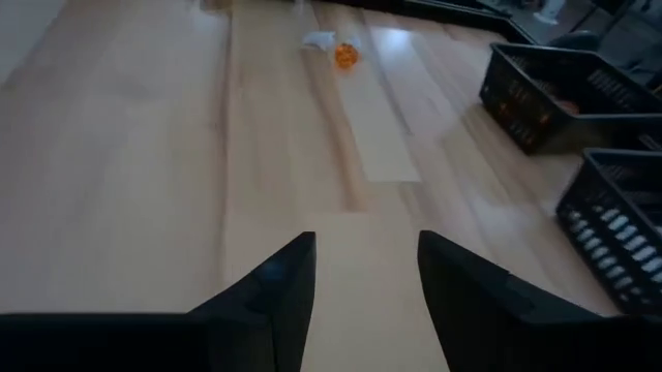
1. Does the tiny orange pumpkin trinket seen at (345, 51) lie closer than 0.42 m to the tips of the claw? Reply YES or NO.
YES
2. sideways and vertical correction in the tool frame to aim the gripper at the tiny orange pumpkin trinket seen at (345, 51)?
left 0.001 m, up 0.065 m
